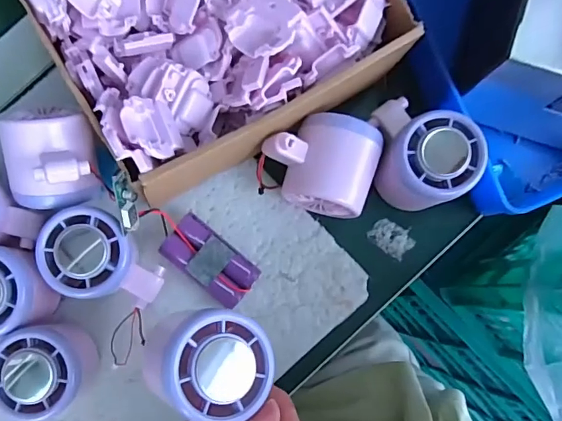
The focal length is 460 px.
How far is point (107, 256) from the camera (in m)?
0.272
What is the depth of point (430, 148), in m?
0.282
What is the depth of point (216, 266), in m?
0.308
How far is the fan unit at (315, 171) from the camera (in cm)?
30.6
